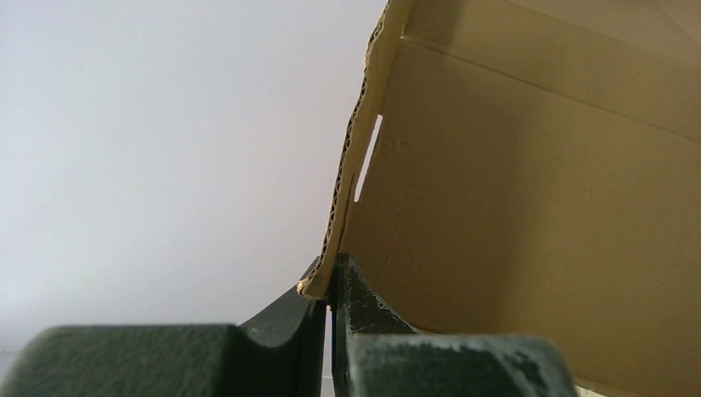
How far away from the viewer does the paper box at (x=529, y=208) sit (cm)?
24.4

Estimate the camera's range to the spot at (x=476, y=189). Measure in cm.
24.0

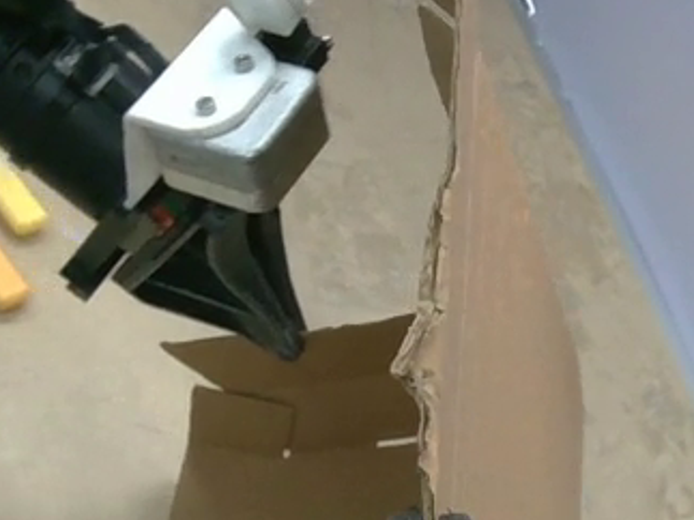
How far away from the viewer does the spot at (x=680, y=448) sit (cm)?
69.4

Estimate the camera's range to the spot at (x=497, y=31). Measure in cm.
94.0

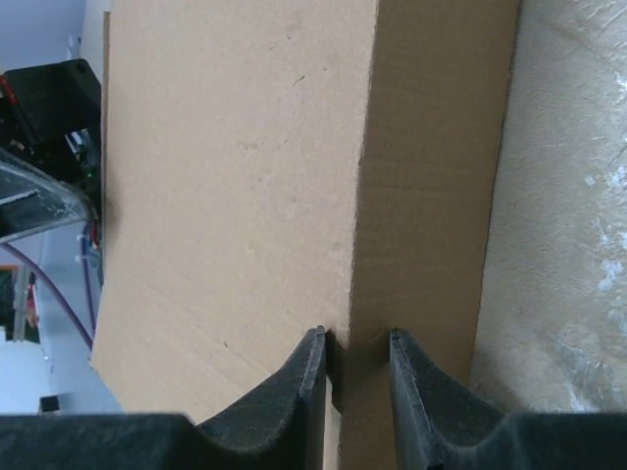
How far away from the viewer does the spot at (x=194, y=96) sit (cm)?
22.0

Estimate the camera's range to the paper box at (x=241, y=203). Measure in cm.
18.5

